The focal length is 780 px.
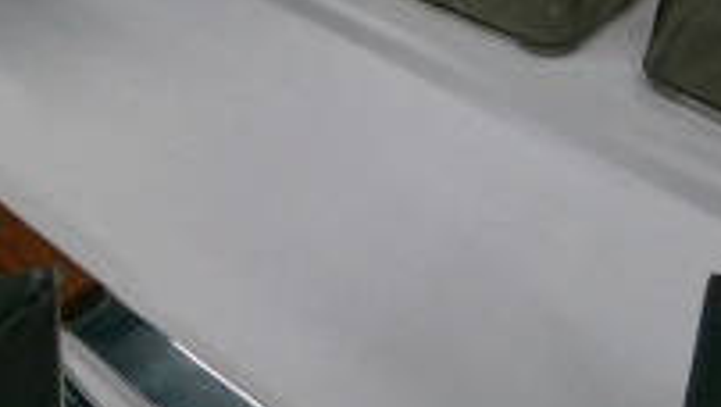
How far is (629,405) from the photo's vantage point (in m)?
0.155

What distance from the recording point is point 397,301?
17.6cm

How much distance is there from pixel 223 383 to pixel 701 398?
0.098m

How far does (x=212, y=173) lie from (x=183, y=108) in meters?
0.032

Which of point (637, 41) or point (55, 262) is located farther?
point (637, 41)

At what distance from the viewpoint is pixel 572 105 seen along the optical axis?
0.727 ft

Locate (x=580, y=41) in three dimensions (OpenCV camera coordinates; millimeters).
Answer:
(64, -47, 237)

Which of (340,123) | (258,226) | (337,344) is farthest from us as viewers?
(340,123)

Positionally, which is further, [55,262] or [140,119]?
[140,119]

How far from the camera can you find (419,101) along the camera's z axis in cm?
22.7

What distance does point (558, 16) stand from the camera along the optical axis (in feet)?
0.753

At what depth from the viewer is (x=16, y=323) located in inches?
3.01

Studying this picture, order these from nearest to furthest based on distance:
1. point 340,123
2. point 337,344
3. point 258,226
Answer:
1. point 337,344
2. point 258,226
3. point 340,123

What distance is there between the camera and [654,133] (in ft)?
0.692

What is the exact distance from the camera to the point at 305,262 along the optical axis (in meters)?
0.187

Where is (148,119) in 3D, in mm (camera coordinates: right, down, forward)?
(-64, -25, 230)

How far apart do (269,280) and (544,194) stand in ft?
0.235

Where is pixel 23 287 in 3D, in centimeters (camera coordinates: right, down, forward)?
(-3.8, 0.9, 8.3)

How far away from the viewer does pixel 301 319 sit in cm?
17.4

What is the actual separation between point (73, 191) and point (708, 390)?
170mm

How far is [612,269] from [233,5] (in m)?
0.162

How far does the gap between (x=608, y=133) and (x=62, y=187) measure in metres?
0.149

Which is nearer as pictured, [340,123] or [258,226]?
[258,226]
